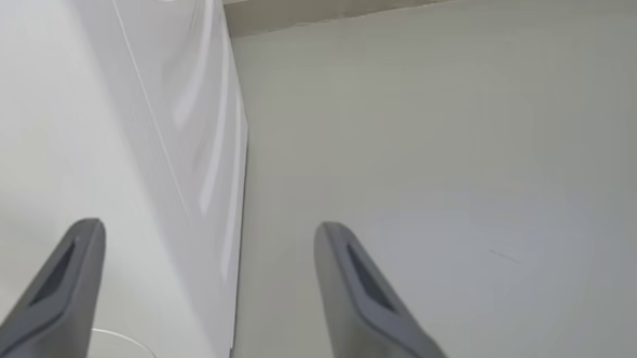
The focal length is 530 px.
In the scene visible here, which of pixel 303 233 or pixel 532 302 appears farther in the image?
pixel 303 233

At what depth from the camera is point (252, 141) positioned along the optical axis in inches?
30.24

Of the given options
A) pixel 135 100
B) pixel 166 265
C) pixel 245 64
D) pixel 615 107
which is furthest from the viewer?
pixel 245 64

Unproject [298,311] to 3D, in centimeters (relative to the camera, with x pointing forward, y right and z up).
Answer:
(56.0, -2.3, -13.4)

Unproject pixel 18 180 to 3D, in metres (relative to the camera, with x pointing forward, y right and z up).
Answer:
(0.296, -0.181, -0.002)

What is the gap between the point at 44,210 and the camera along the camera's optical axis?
315 mm

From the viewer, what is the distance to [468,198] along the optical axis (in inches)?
25.87

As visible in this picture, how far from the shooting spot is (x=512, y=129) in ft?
2.43

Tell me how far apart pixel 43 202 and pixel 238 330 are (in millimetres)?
285

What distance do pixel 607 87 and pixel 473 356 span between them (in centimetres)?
45.2

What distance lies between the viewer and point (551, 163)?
2.259 feet

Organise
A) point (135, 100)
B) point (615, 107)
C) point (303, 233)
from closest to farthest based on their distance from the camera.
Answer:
point (135, 100)
point (303, 233)
point (615, 107)

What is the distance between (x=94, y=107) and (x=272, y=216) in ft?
1.35

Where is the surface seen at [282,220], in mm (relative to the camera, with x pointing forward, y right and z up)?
(654, -45, -50)

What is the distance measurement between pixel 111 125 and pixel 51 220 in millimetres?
96

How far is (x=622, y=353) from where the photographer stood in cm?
51.1

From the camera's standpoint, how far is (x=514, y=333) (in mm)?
529

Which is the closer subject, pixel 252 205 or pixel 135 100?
pixel 135 100

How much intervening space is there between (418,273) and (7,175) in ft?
1.38

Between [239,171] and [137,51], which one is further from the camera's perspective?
[239,171]

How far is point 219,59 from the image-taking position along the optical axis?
1.913 ft

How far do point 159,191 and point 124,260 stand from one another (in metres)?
0.06

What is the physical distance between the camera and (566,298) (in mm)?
554
